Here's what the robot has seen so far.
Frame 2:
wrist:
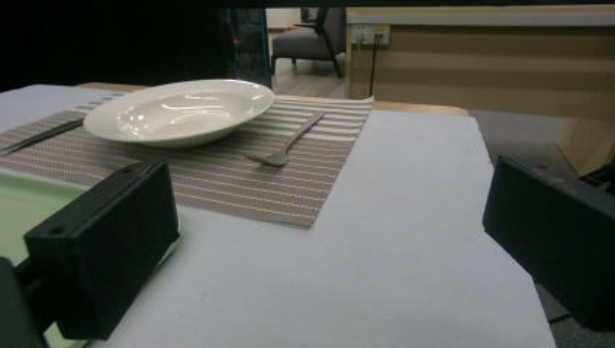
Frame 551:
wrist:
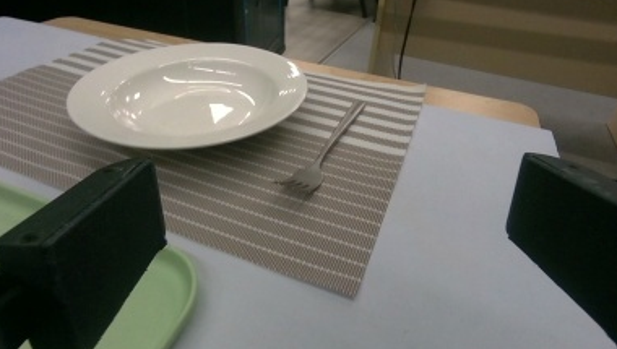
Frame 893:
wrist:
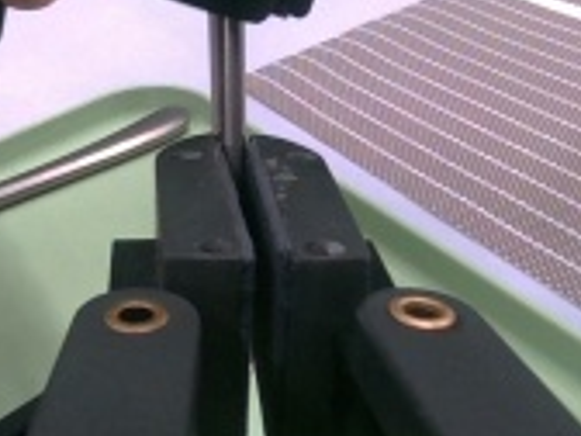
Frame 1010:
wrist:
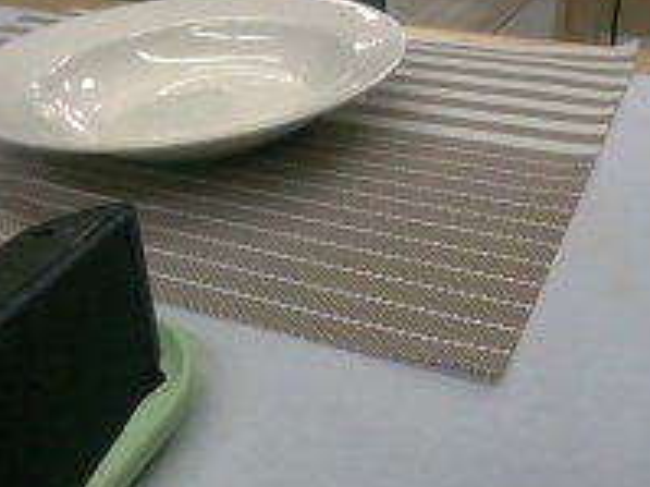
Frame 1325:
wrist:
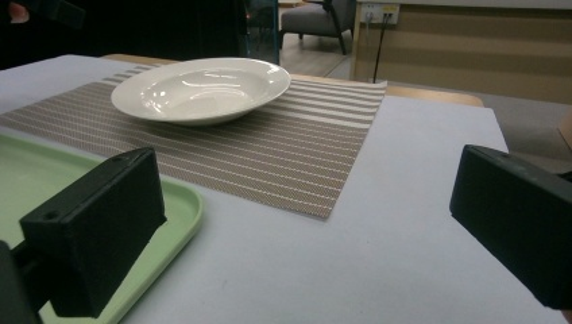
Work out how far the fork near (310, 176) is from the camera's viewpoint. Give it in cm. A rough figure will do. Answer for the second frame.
Somewhere near 28 centimetres.
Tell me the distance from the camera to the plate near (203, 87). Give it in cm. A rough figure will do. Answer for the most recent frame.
42 centimetres.
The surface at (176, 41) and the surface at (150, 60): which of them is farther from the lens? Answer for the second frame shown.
The surface at (176, 41) lies farther out.
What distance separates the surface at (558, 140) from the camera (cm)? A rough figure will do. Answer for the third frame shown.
Around 30 centimetres.
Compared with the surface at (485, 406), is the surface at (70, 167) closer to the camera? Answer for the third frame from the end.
No.
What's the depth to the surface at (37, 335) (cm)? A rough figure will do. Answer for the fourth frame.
6 centimetres or so.
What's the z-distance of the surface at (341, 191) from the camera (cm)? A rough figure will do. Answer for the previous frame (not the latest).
About 31 centimetres from the camera.
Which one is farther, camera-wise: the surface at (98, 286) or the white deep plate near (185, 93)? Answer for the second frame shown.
The white deep plate near (185, 93).
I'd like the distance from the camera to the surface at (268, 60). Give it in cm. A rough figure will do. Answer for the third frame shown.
36 centimetres or so.
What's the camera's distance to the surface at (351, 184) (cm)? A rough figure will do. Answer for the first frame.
Looks like 28 centimetres.
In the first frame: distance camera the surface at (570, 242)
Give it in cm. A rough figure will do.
7 centimetres from the camera.
